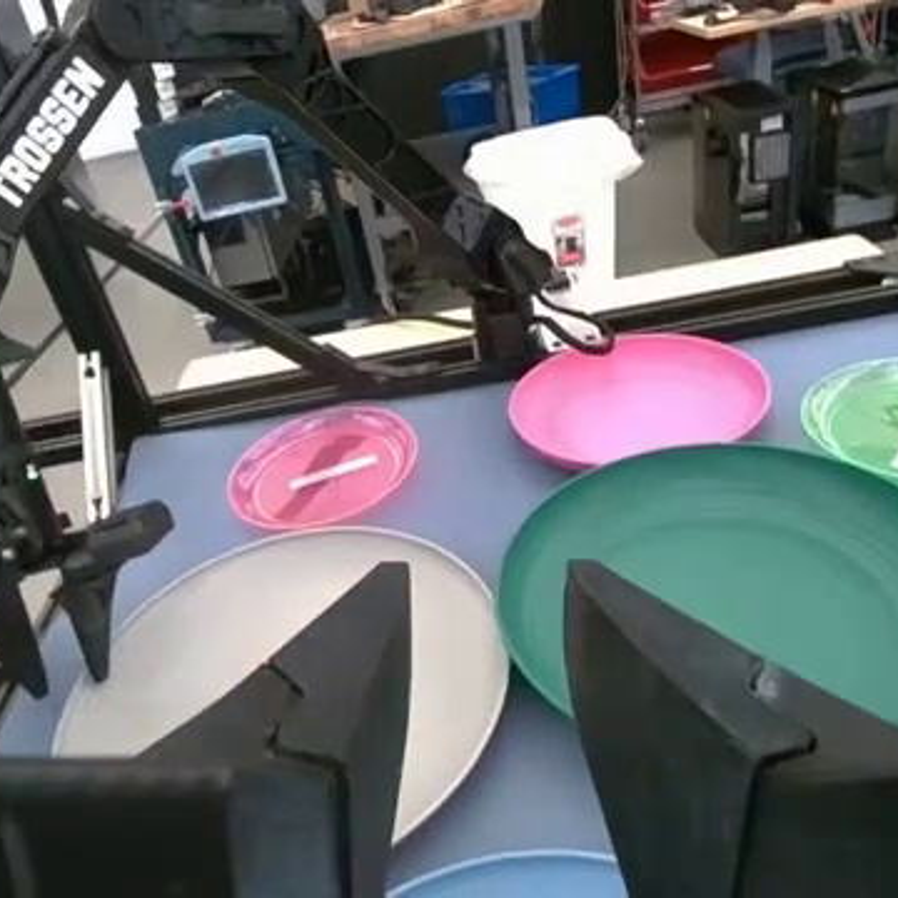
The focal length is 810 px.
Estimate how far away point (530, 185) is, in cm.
210.0
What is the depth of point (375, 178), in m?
0.597
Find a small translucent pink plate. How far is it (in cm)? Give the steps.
Pixel: (333, 460)
Opposite edges: (227, 496), (416, 442)
Size in the image = √((416 − 227)² + (496 − 442)²) = 197 px
Actual size ≈ 15.4 cm
Depth = focal length × actual size / size in the image = 810 × 15.4 / 197 = 63.3 cm
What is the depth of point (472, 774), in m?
0.394
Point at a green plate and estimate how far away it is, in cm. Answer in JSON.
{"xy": [786, 547], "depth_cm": 47.4}
